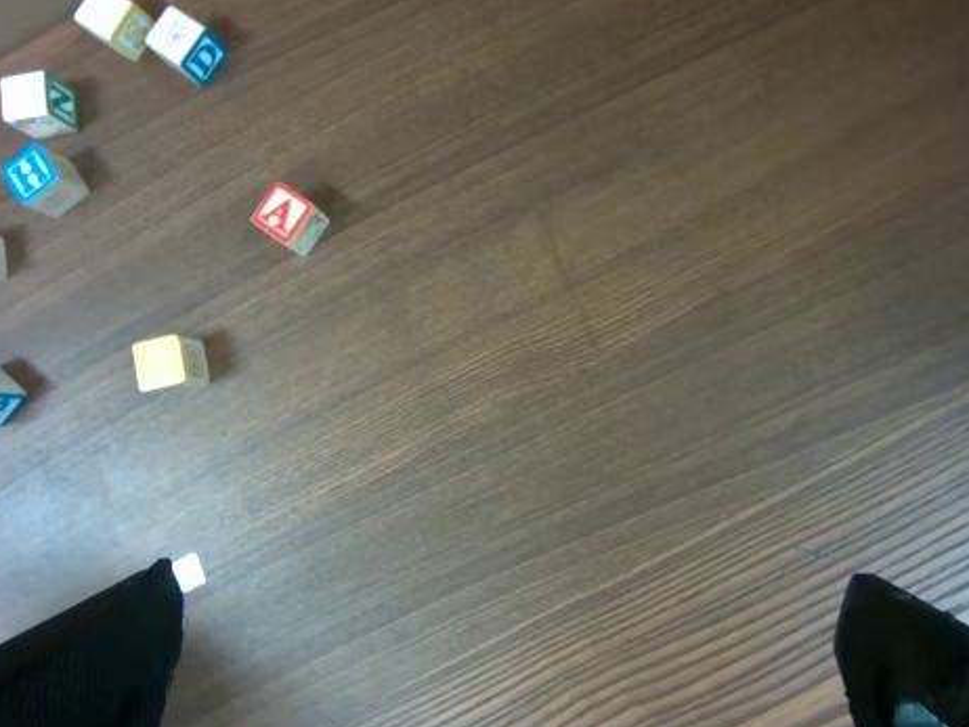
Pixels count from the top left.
depth from camera for the pale wooden cube @ (168, 359)
Answer: 0.411 metres.
Lateral offset, tool tip to the pale wooden cube @ (168, 359)?
Answer: Left by 0.209 metres.
